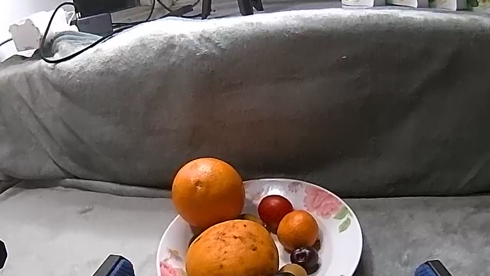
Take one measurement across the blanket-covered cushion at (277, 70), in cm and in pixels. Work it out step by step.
Physical size ≈ 16.9 cm
Edges: (277, 11), (277, 175)
Size in the image = 175 − 11 = 164 px
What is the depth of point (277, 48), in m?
0.30
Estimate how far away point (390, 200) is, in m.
0.35
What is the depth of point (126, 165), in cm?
40.1
